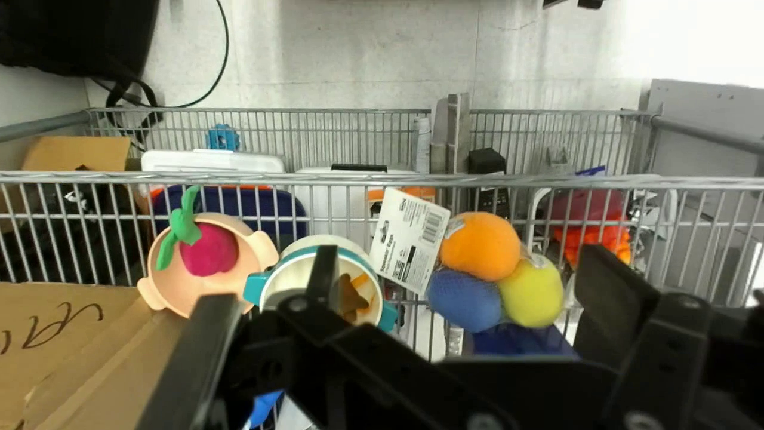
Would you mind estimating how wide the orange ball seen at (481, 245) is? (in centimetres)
about 8.1 centimetres

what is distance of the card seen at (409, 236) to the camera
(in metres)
about 0.467 metres

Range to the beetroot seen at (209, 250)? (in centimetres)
about 43.5 centimetres

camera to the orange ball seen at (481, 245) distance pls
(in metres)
about 0.432 metres

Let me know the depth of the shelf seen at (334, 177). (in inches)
about 19.3 inches

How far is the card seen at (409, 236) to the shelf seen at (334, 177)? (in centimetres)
about 10.7 centimetres

